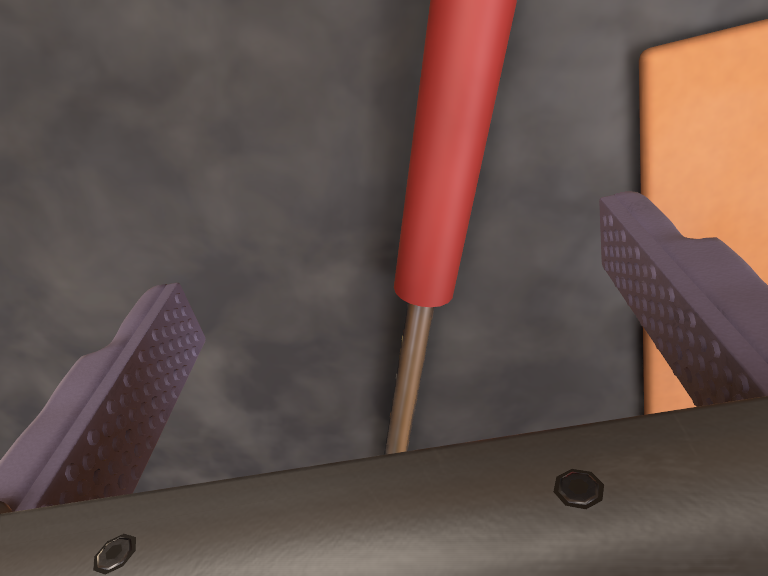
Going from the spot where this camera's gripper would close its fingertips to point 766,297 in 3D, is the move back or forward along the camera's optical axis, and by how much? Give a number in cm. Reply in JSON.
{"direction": "back", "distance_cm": 5.9}

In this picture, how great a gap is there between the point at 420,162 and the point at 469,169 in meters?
0.02

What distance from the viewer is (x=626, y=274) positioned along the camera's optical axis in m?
0.13

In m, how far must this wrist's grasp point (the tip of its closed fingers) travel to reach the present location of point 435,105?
0.07

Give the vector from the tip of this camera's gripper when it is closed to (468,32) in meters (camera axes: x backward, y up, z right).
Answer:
(-0.026, 0.076, 0.026)

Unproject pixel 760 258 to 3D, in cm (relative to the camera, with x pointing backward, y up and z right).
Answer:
(-24.0, 1.2, 15.9)

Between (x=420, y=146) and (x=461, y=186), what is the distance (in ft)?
0.07

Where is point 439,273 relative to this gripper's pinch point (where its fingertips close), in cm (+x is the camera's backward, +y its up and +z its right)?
(-7.5, 0.2, 2.1)

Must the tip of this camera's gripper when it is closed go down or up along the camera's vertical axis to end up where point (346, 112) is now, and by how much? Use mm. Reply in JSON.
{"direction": "up", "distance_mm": 63}

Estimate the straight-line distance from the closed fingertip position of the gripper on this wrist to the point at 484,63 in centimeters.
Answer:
8.2

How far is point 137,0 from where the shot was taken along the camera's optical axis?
0.655ft

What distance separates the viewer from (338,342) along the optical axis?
0.28 meters

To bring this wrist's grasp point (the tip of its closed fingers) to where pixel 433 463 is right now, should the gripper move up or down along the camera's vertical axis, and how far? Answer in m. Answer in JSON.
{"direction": "down", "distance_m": 0.024}

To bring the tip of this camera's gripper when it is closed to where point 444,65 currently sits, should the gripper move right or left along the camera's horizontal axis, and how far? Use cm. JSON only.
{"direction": "right", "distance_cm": 1.9}

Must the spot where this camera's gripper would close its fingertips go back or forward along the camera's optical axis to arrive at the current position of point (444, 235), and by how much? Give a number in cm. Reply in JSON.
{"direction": "forward", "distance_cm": 6.5}

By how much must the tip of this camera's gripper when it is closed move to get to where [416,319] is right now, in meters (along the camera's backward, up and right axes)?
(-0.096, -0.018, 0.013)

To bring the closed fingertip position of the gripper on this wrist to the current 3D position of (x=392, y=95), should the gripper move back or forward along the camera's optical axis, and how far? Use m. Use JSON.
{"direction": "forward", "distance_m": 0.063}

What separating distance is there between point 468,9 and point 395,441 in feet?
0.66

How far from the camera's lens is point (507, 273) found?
10.01 inches

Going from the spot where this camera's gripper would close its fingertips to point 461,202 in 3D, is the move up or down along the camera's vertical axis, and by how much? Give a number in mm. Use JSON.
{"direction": "up", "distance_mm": 28}
